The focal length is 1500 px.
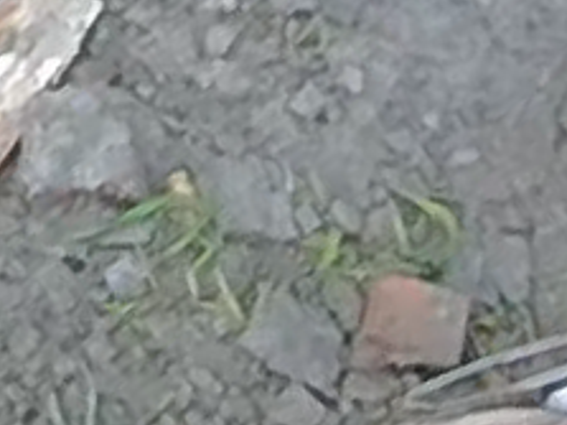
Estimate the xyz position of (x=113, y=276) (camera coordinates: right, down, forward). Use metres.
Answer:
(-0.085, 0.032, 0.744)

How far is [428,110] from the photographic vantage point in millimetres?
815

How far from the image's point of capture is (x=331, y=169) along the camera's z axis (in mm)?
777

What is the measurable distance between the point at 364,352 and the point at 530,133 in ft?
0.56

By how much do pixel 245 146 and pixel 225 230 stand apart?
0.160 ft

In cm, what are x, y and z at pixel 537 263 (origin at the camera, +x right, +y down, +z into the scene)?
(12.8, 2.6, 77.2)

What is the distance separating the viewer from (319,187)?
2.523ft

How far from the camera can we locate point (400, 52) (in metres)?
0.83

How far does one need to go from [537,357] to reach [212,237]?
0.17 meters

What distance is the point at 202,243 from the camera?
0.75 metres

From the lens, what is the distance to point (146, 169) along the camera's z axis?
0.76 m

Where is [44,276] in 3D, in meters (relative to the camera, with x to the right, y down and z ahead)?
(-0.120, 0.032, 0.744)

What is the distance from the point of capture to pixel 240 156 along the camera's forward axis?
2.547ft

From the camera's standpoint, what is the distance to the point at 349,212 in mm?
765

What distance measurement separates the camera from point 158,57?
81.2 cm
